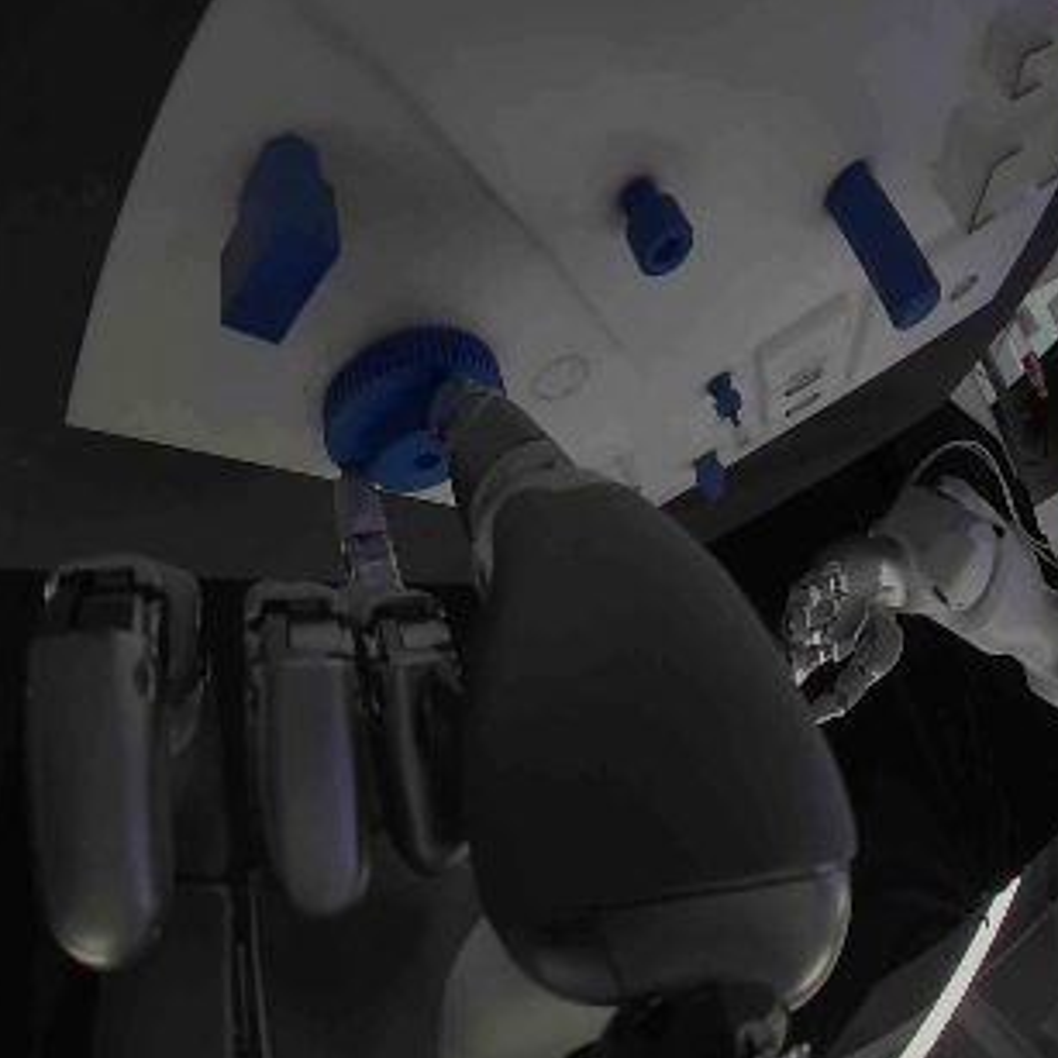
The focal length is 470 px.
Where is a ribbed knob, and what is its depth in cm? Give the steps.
Pixel: (398, 387)
Edge pixels: (358, 473), (452, 329)
Apparent span = √((452 − 358)² + (473 − 329)²) = 172 px
Actual span ≈ 4.9 cm
Depth = focal length × actual span ÷ apparent span = 470 × 4.9 ÷ 172 = 13.4 cm
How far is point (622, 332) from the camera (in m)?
0.13
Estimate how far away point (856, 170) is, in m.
0.09
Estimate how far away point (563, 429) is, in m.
0.21
